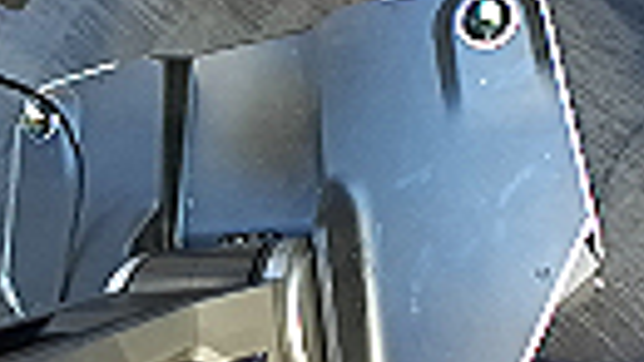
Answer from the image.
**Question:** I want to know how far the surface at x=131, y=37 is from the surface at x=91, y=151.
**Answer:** Roughly 18.4 in in a straight line.

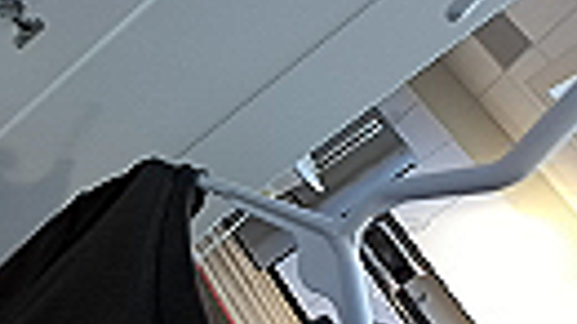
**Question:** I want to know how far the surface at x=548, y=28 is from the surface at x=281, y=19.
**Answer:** Roughly 108.8 in in a straight line.

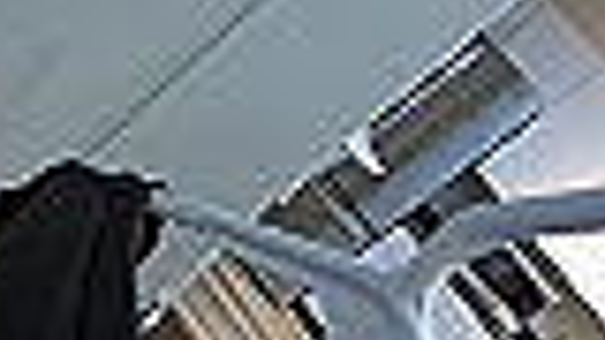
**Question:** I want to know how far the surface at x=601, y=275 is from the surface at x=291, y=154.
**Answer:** Roughly 142.0 in in a straight line.

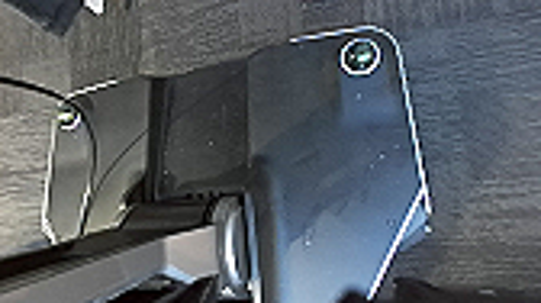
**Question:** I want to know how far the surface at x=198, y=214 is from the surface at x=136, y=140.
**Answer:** Roughly 9.5 in in a straight line.

